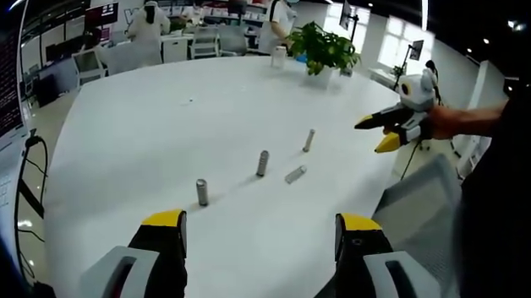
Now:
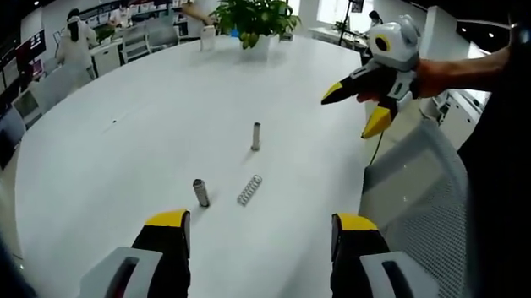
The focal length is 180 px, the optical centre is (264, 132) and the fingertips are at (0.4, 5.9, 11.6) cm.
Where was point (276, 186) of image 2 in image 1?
[315, 178]
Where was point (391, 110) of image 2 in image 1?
[401, 136]
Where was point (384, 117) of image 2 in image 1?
[393, 139]
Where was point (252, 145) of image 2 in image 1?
[304, 147]
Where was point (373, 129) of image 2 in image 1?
[383, 147]
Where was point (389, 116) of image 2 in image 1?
[398, 139]
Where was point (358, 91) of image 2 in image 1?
[384, 124]
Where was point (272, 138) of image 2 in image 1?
[321, 146]
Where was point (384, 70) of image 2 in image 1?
[406, 110]
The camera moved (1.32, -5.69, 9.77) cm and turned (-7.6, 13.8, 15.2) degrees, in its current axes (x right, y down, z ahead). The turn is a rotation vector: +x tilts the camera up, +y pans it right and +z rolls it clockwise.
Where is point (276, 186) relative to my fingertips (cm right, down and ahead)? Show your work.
Same point in image 1: (315, 178)
Lens distortion: small
Corrected for the turn = (315, 178) rotated by (7.6, -13.8, -15.2) degrees = (277, 144)
Disparity in y = 144 − 186 = -42 px
Pixels from centre = 144 − 132 = 12 px
Depth = (focal length × move down − pixels from centre × move ahead) / disparity = (180 × (-5.69) − 12 × 9.77) / (-42) = (-1024.2 − 117.24) / (-42) = -1141.44 / (-42) = 27.2 cm
Right of the camera ≈ 1.8 cm
Down from the camera ≈ 8.3 cm
Offset = (right, down, depth) − fingertips = (1.8, 8.3, 27.2) − (0.4, 5.9, 11.6) = (1.4, 2.4, 15.6) cm
Between the fingers? no
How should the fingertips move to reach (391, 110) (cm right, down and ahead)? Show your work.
Same point in image 1: (401, 136)
Lens distortion: too large to triangulate
Estimated depth ≈ 17.8 cm
Right of the camera ≈ 15.6 cm
Down from the camera ≈ -2.8 cm
Offset = (right, down, depth) − fingertips = (15.6, -2.8, 17.8) − (0.4, 5.9, 11.6) = (15.2, -8.7, 6.2) cm
Between the fingers? no
